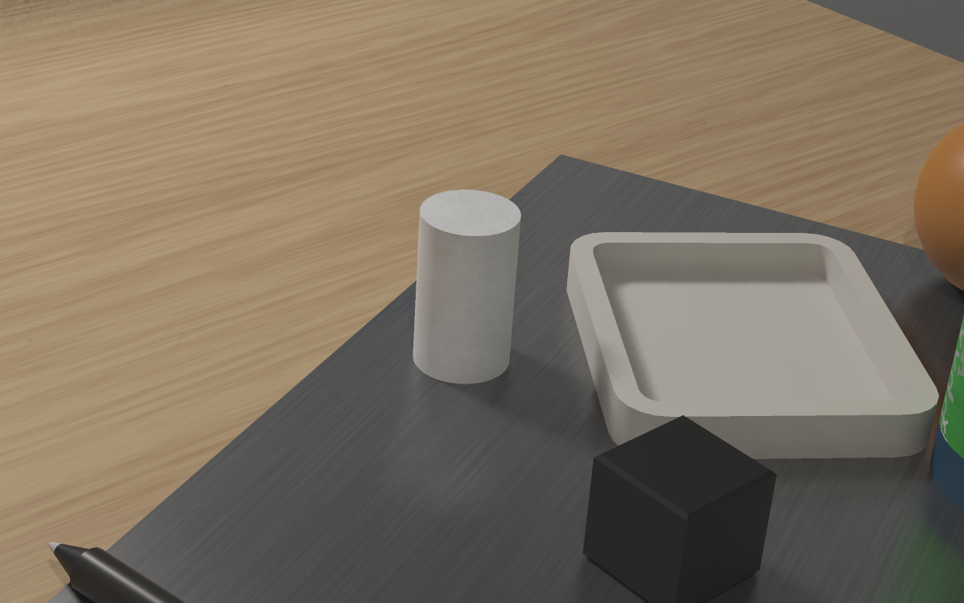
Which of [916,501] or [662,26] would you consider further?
[662,26]

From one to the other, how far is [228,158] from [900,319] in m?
0.253

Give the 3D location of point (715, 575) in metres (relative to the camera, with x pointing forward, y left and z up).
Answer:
(0.428, -0.058, -0.068)

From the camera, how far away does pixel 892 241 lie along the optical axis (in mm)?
616

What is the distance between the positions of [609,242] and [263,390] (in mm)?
130

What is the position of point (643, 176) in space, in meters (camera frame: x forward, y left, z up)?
(0.651, -0.061, 0.048)

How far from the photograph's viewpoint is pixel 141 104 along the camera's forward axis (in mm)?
681

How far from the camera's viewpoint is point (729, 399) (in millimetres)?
509

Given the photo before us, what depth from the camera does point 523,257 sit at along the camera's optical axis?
1.915 feet

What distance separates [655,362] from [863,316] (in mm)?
70

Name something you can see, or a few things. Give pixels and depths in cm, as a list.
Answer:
- tray [748, 344]: 53.7 cm
- cube [678, 513]: 41.0 cm

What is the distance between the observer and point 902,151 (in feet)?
2.250

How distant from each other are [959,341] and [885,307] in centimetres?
7.1

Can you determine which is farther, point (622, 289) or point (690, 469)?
point (622, 289)

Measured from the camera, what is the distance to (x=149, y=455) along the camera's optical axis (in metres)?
0.476

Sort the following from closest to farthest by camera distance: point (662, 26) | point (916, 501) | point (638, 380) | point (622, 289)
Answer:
1. point (916, 501)
2. point (638, 380)
3. point (622, 289)
4. point (662, 26)

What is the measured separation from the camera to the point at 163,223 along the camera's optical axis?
1.952ft

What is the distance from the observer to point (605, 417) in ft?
1.636
